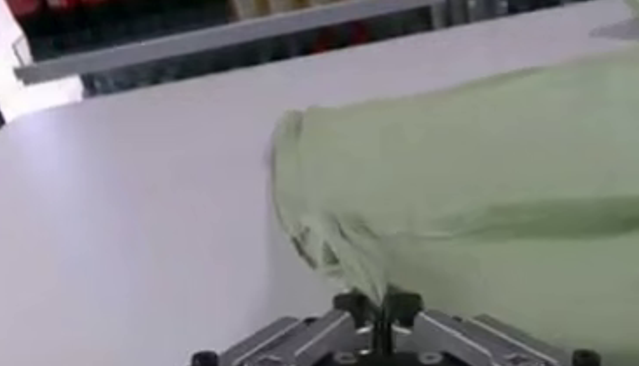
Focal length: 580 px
Tell me: pixel (433, 46) or pixel (439, 162), which is nearer the camera?
pixel (439, 162)
Tell me: pixel (7, 338) or pixel (262, 218), which is nearer the camera?
pixel (7, 338)
Tell me: the shirt at (620, 162) or pixel (590, 110), which is nearer the camera?
shirt at (620, 162)
How far back from the lens is pixel (306, 264) in centimetres? A rough figure will do. Digits only.
34
Distance of pixel (7, 338) relative to the shirt at (620, 162) in centimetres? A rough figure will do. Digits only.
38
Tell me the distance from the camera to pixel (479, 220). In centimetres, please. A rough figure will do. Digits only.
33
How far is pixel (479, 220) located from pixel (439, 162) in centimetres? A rough figure will do. Digits only.
8
